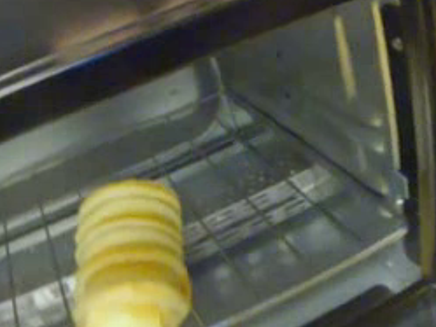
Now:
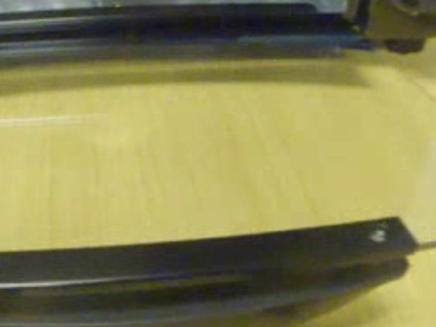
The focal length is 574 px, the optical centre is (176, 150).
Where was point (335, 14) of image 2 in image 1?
[413, 286]
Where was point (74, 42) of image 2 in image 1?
out of view
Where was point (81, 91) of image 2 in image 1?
out of view
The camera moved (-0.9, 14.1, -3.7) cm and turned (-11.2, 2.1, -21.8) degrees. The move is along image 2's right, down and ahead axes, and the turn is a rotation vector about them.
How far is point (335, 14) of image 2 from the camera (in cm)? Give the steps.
Same point in image 1: (413, 286)
Lens distortion: too large to triangulate
Estimated depth ≈ 30.0 cm
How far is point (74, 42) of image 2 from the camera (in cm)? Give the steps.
Same point in image 1: out of view, so can't triangulate
Estimated depth ≈ 26.7 cm
